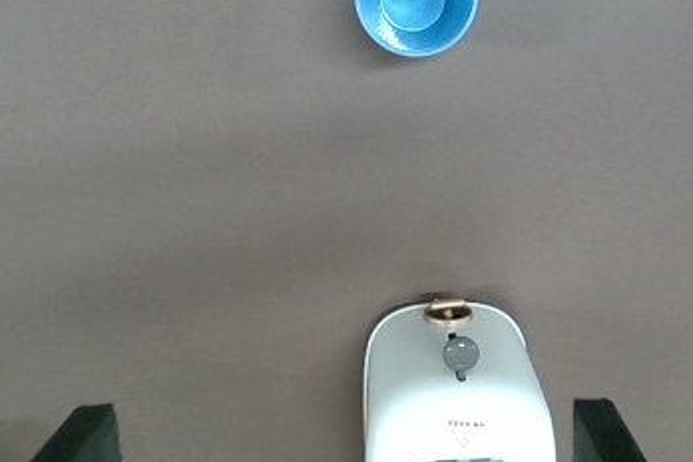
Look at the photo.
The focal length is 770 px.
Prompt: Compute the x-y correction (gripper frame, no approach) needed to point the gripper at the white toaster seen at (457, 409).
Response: 0.053 metres right, then 0.161 metres down.

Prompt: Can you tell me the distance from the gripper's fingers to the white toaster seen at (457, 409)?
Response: Approximately 0.370 metres.

